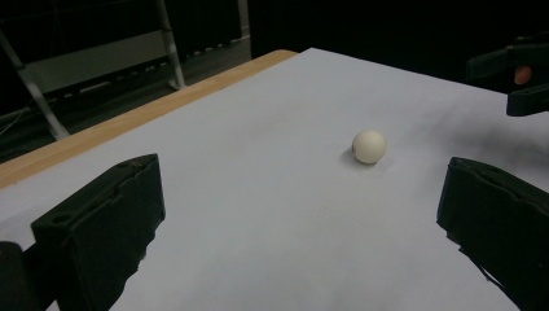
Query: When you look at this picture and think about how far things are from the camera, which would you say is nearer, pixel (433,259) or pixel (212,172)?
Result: Pixel (433,259)
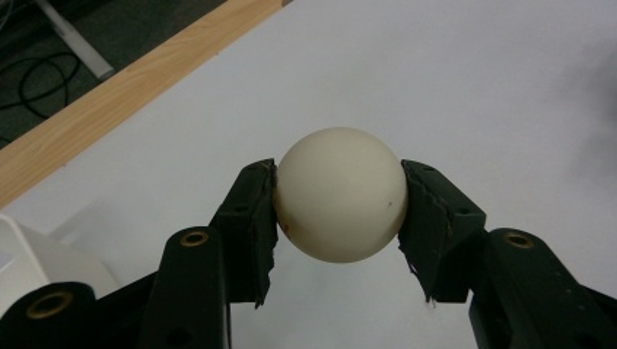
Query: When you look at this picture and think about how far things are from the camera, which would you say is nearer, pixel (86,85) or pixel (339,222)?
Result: Pixel (339,222)
